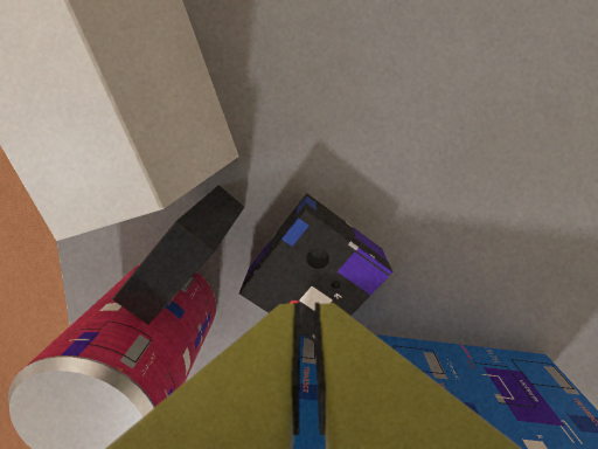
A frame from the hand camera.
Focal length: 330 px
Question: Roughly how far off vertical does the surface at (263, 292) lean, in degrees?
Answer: Around 90°.

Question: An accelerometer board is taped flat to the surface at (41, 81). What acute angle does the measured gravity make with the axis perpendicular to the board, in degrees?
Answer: Around 0°.

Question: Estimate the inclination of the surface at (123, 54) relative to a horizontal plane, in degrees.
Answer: Around 90°.

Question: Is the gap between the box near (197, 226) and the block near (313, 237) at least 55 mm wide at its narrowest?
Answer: No.

